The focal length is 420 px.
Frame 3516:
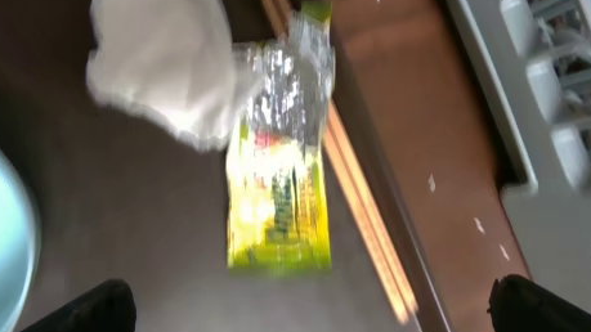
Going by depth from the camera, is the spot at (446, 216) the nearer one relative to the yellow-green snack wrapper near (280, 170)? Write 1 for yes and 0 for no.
0
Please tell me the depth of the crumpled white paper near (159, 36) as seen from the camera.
about 21.1 cm
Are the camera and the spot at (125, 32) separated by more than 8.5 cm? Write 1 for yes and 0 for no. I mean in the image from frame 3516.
1
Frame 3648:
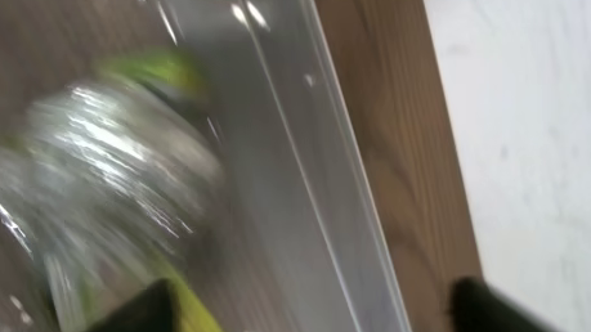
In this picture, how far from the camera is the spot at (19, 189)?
about 16.8 cm
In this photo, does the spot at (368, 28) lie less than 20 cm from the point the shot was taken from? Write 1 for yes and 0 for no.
0
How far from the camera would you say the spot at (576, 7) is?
about 24.0 cm
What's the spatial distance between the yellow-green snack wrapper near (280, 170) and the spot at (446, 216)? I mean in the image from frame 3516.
about 11.8 cm
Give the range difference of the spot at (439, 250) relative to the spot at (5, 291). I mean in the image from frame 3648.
about 18.7 cm
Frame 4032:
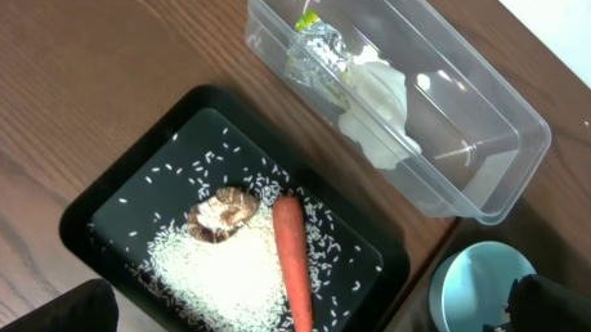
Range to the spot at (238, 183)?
about 41.5 cm
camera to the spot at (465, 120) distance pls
about 47.1 cm
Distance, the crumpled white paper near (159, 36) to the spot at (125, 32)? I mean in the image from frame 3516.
about 1.5 cm
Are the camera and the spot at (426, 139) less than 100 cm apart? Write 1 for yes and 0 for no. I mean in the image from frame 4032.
1
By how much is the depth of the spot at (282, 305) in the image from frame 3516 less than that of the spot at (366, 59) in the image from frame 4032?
22.5 cm
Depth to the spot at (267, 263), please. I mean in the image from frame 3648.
about 25.2 cm
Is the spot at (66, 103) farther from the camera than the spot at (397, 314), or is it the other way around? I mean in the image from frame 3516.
the spot at (397, 314)
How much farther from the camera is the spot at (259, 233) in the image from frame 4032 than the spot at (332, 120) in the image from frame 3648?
13.3 cm
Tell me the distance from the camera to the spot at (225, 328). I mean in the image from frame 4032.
about 38.7 cm
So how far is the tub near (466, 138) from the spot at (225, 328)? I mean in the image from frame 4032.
about 33.6 cm
